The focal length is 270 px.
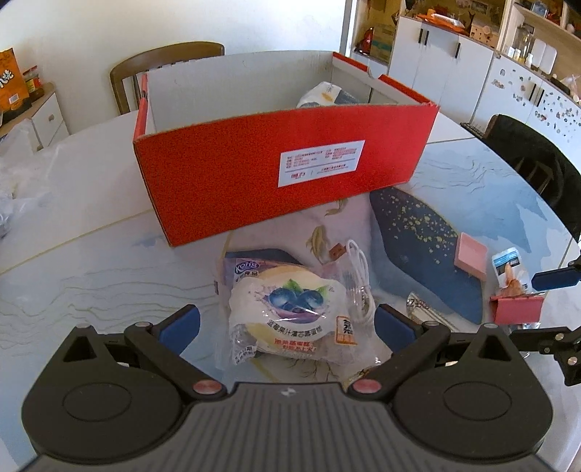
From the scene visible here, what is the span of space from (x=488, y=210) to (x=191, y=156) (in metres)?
0.358

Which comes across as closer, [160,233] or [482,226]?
[160,233]

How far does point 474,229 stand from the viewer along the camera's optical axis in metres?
0.266

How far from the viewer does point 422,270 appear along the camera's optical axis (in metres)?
0.226

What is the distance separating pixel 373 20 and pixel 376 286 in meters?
2.986

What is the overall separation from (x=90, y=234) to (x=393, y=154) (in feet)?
1.072

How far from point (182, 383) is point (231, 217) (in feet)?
0.593

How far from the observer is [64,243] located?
223 millimetres

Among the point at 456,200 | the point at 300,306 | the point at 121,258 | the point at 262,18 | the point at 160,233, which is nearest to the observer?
the point at 300,306

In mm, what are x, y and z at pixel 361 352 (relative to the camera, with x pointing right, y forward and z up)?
(53, 178, -79)

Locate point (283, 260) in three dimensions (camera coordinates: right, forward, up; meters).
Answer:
(-0.003, 0.226, -0.016)

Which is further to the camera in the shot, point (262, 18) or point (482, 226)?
point (262, 18)

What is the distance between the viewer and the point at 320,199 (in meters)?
0.262

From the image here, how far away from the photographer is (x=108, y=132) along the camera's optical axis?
37.1 cm

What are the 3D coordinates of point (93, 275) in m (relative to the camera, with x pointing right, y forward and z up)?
(-0.178, 0.204, -0.031)

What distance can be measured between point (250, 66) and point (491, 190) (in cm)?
39.4

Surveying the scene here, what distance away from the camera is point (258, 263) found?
0.185 metres

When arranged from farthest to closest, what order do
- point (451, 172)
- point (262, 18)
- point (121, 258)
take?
point (262, 18) → point (451, 172) → point (121, 258)

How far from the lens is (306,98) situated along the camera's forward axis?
1.077 feet

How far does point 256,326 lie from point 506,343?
0.403 feet

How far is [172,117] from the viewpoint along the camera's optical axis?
0.322 meters

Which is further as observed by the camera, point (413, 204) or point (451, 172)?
point (451, 172)

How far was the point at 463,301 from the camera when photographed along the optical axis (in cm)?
20.5
